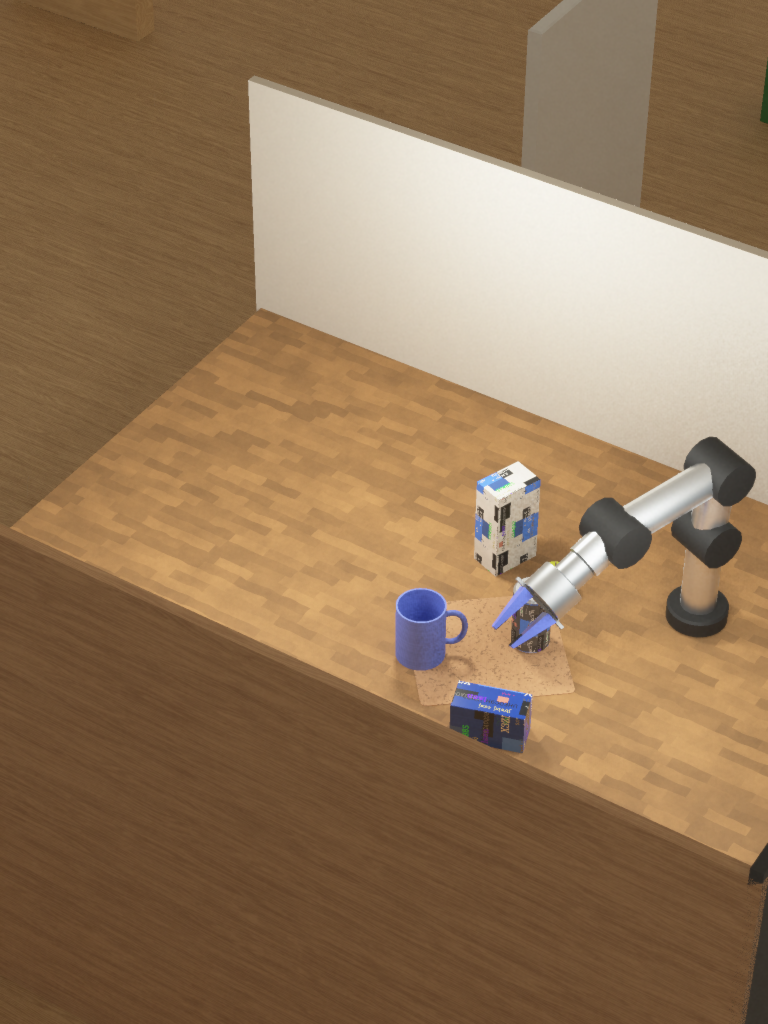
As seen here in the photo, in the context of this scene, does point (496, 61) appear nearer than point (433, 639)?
No

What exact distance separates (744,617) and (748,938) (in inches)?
41.04

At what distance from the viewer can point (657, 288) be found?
168.65 inches

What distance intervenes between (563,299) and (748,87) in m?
2.639

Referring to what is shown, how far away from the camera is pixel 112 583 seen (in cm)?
359.4

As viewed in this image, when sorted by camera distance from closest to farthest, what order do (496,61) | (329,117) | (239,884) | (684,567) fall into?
(239,884) → (684,567) → (329,117) → (496,61)

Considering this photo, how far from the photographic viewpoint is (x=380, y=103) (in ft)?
22.188

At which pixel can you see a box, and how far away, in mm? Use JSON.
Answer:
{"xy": [506, 518], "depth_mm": 4204}

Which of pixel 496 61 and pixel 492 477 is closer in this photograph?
pixel 492 477

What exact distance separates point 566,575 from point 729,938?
0.803 metres

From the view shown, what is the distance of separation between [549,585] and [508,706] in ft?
0.693

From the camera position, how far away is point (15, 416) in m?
5.711

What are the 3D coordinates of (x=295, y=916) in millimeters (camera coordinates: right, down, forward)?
(-138, 631, 3821)

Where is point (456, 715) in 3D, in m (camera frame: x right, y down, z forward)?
(0.117, 0.328, 3.941)

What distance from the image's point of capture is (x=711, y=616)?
415.4cm

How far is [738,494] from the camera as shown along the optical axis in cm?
398.6

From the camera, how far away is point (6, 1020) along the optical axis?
439.9cm

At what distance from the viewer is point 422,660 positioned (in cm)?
408.5
